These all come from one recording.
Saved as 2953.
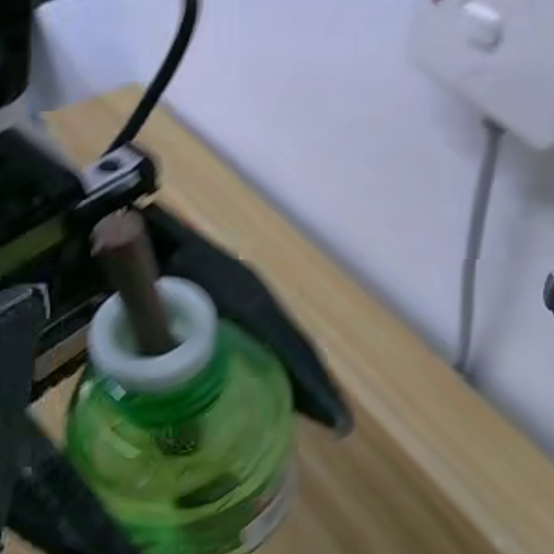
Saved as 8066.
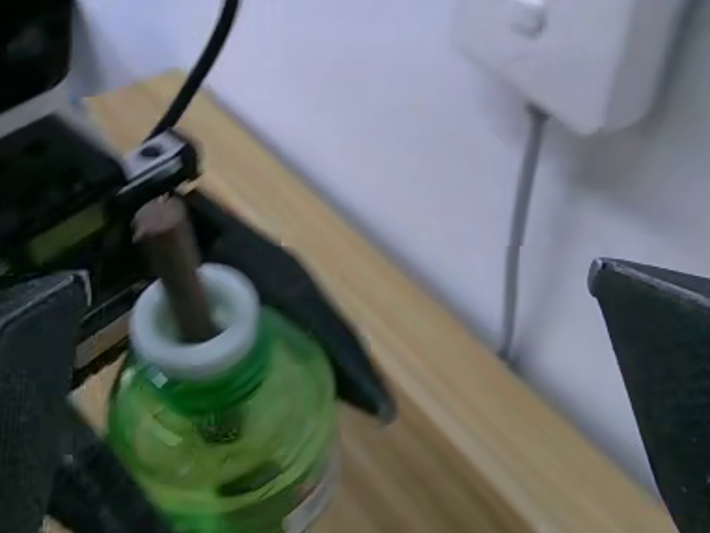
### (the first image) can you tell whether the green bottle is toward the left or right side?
Left

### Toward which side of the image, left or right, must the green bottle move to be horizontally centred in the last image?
Right

